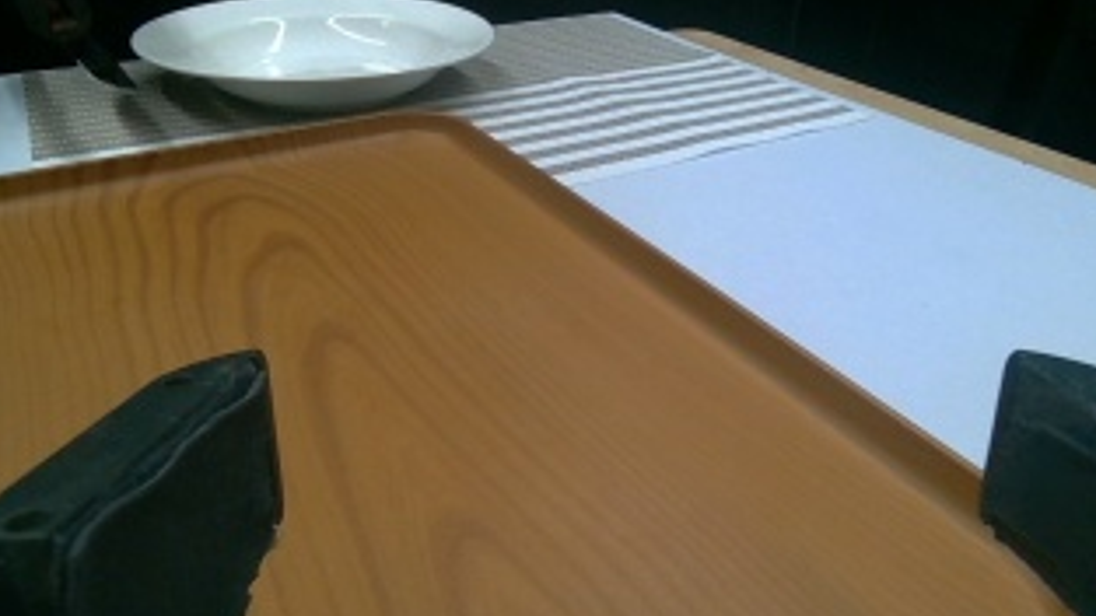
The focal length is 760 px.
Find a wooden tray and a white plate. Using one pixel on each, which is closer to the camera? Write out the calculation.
Wooden tray: at (632, 547), depth ~ 19.1 cm
White plate: at (295, 50), depth ~ 51.1 cm
Depths: 19.1 < 51.1
Closer: wooden tray
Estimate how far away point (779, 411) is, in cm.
23.7
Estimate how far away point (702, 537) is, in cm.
19.4
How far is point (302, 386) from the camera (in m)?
0.24
